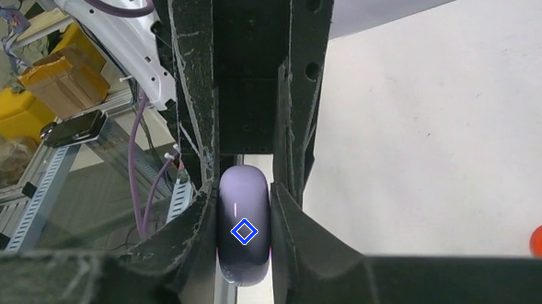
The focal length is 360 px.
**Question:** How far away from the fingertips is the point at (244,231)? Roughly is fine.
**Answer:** 27 mm

